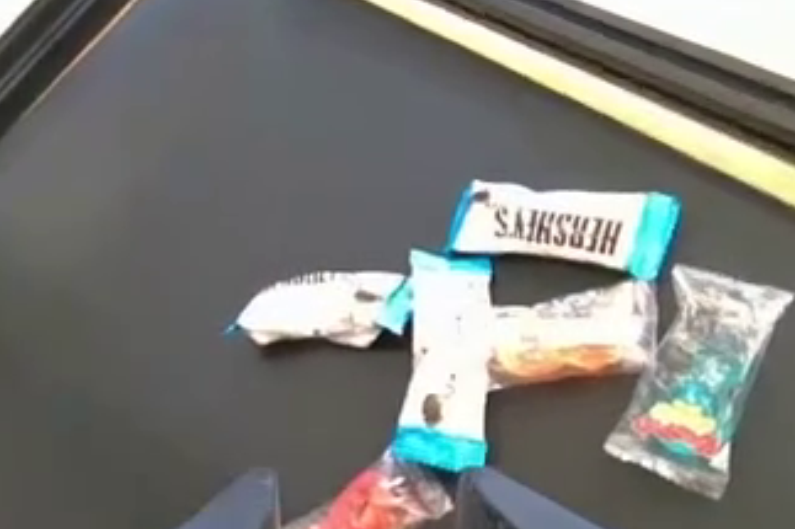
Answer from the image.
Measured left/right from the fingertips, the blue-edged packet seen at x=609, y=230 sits 10.5 cm right.
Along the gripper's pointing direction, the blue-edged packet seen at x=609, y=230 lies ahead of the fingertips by 20.4 cm.
